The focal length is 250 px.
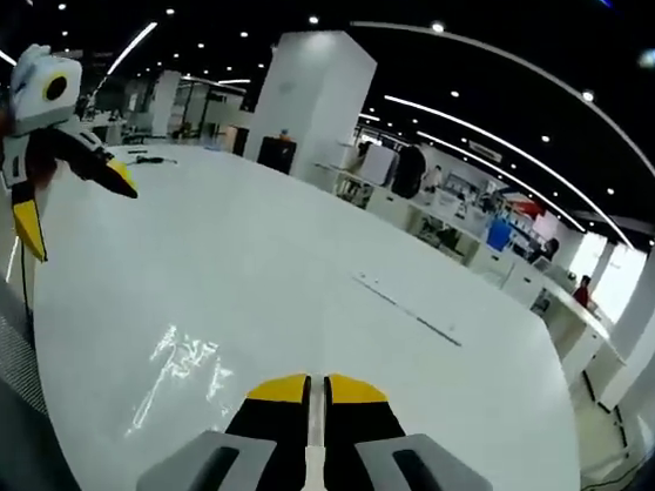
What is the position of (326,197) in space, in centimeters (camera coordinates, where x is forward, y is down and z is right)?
(115.8, -22.3, -0.2)

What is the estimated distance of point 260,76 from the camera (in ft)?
9.95

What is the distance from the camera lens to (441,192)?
254.6cm

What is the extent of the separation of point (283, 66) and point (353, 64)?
35.67 inches

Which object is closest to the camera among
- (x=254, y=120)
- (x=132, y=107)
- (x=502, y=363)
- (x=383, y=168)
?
(x=502, y=363)

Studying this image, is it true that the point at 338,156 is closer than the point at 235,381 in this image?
No

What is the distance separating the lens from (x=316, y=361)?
29.7cm

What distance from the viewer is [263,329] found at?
0.32 m

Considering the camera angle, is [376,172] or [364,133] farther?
[364,133]

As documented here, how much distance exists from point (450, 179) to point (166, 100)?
710.0cm

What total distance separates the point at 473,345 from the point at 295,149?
2651 mm

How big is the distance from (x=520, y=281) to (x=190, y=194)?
2.73 metres

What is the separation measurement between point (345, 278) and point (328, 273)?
0.127 feet

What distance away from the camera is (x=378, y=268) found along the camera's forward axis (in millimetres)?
622

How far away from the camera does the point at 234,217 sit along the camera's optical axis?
0.61 metres

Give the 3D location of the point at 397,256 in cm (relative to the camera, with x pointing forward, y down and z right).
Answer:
(75.8, 3.4, 21.8)

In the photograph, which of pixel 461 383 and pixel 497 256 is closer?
pixel 461 383

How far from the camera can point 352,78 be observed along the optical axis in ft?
8.85

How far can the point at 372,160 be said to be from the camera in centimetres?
252.6

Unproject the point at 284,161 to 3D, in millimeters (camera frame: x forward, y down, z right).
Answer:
(2655, -944, -471)

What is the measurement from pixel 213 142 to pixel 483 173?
6300 mm

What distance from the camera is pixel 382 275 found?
1.942 ft

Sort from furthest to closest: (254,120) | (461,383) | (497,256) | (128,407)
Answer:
(254,120), (497,256), (461,383), (128,407)
